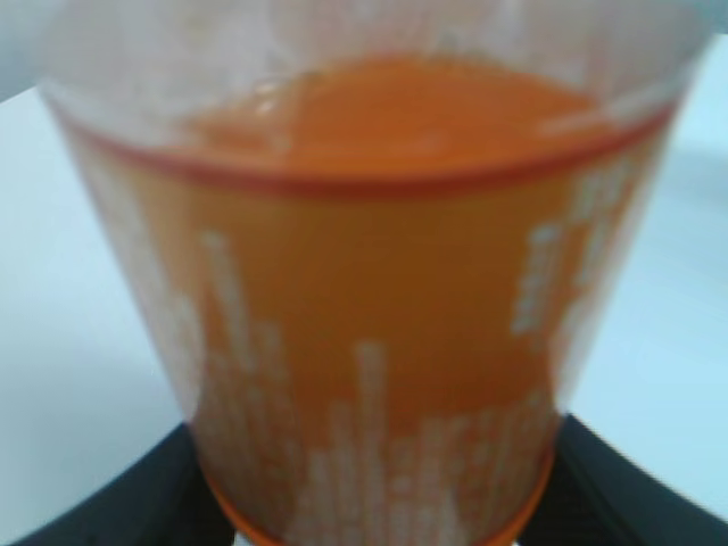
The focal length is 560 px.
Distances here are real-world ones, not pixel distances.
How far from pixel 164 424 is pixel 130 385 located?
24 mm

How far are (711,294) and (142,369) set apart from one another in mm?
236

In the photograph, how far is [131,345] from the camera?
0.228 meters

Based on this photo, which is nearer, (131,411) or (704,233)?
(131,411)

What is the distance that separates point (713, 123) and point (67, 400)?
1.211ft

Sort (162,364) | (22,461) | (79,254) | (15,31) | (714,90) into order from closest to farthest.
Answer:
1. (22,461)
2. (162,364)
3. (79,254)
4. (714,90)
5. (15,31)

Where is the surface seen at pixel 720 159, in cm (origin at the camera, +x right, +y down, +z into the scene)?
(19.7, -5.2, 31.2)

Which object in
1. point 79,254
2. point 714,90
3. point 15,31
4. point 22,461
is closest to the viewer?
point 22,461

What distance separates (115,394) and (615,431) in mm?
181

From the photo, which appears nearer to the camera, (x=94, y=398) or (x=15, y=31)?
(x=94, y=398)

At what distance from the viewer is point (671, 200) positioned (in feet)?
0.939

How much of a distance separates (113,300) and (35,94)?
250 millimetres

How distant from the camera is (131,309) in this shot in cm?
24.6

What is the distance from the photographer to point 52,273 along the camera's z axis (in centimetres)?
26.4

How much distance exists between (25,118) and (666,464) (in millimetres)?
416

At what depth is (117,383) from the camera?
0.703ft

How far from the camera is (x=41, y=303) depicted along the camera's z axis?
24.9 cm

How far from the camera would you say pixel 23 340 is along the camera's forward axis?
0.764ft

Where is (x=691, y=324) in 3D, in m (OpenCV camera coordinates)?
(0.132, 0.028, 0.227)

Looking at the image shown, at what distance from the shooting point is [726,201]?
11.21 inches

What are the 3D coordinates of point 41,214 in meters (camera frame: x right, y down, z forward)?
(-0.171, -0.021, 0.299)

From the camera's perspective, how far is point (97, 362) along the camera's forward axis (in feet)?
0.729

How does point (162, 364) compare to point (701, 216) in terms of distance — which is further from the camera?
point (701, 216)
